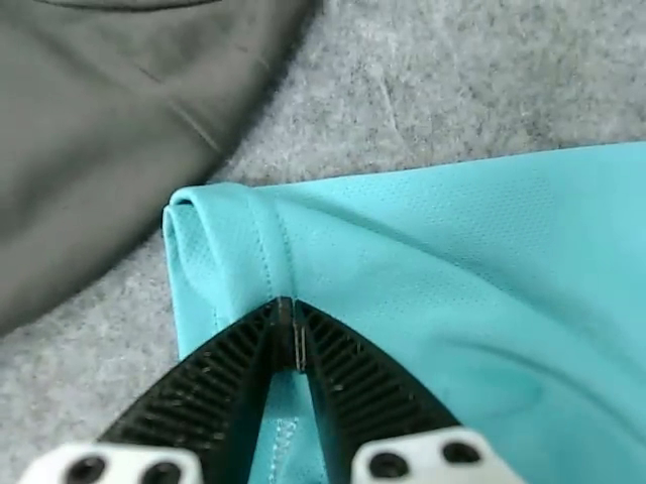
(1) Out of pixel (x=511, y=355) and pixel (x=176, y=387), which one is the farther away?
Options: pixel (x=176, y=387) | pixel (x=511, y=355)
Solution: pixel (x=511, y=355)
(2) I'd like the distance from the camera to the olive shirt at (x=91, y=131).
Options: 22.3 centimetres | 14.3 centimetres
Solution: 14.3 centimetres
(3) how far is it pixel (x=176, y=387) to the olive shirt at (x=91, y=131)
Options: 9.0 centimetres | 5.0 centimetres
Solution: 9.0 centimetres
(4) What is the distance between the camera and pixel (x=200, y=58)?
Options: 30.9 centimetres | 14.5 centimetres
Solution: 14.5 centimetres
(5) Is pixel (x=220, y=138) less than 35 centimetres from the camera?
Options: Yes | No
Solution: Yes
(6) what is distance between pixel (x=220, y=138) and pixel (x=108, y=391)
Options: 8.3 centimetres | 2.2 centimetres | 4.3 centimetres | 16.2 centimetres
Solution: 8.3 centimetres
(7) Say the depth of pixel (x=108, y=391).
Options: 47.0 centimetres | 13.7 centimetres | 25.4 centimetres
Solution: 13.7 centimetres
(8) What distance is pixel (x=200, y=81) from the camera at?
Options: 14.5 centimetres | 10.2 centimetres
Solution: 14.5 centimetres
